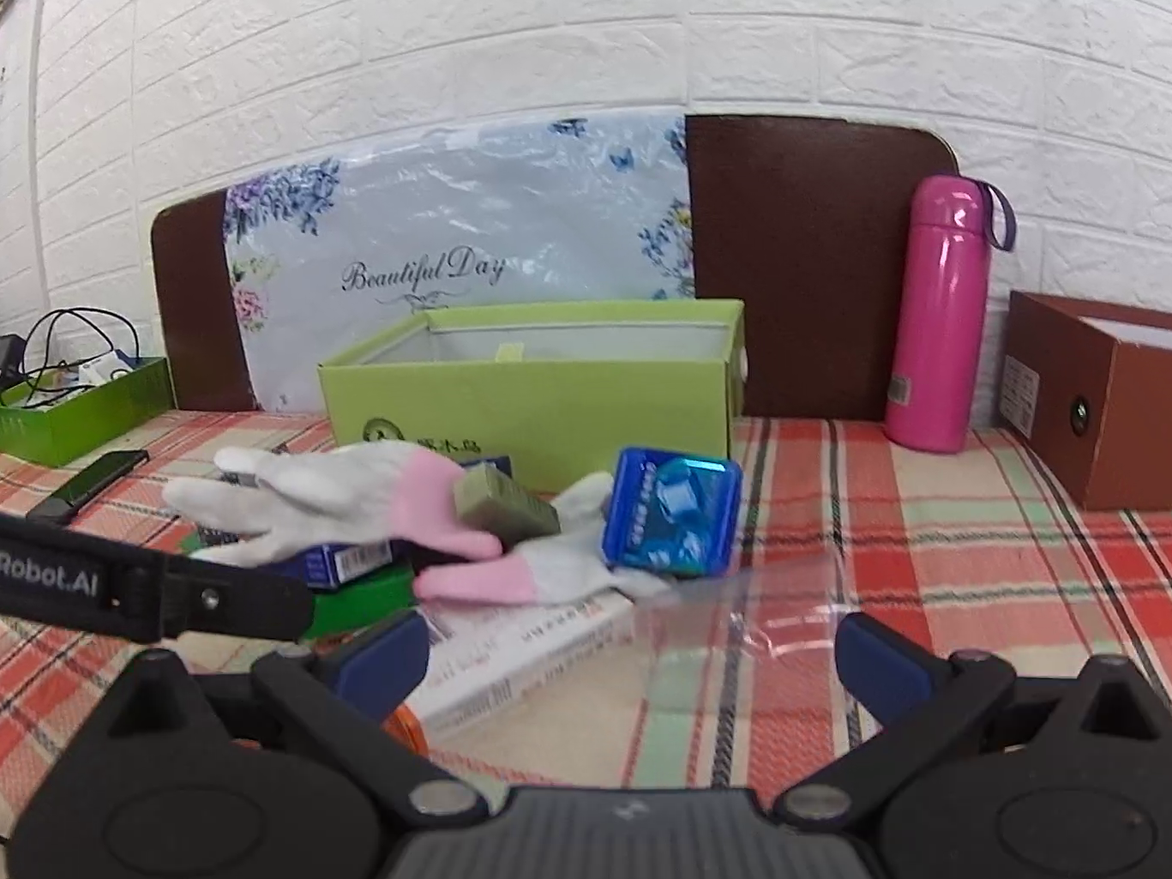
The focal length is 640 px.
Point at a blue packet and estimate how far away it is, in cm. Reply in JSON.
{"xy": [671, 522], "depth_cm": 29.0}
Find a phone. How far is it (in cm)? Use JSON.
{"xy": [88, 479], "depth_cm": 45.3}
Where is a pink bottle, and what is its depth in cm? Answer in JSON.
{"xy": [941, 316], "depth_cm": 40.1}
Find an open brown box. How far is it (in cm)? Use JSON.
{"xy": [1160, 419], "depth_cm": 29.5}
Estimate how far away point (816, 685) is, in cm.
25.0
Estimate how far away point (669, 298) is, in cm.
50.3
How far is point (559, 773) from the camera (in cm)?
21.5
